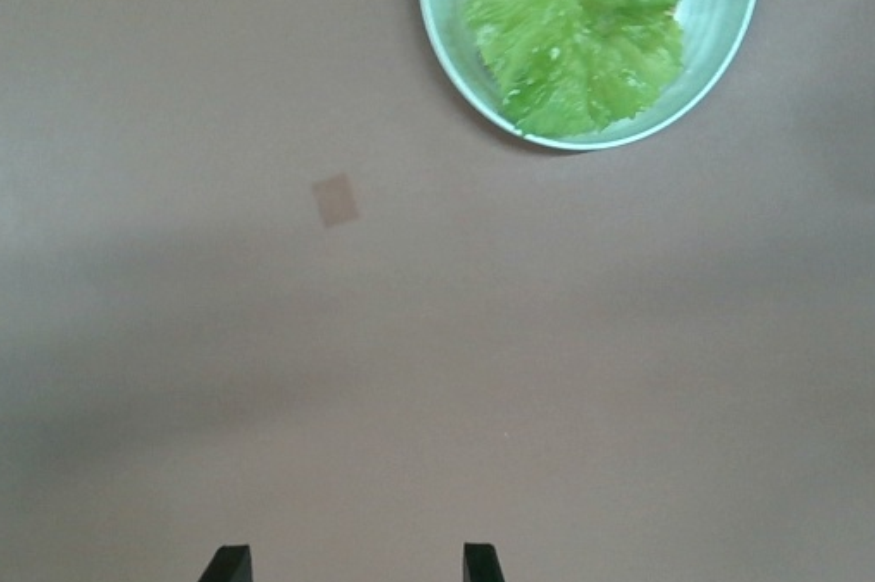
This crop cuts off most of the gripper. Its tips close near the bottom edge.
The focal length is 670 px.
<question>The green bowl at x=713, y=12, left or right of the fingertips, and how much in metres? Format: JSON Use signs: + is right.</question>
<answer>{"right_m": 0.200}</answer>
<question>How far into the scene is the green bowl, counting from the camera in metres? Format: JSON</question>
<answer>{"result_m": 0.401}</answer>
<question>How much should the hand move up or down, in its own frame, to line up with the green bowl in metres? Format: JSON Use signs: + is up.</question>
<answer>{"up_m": 0.230}</answer>
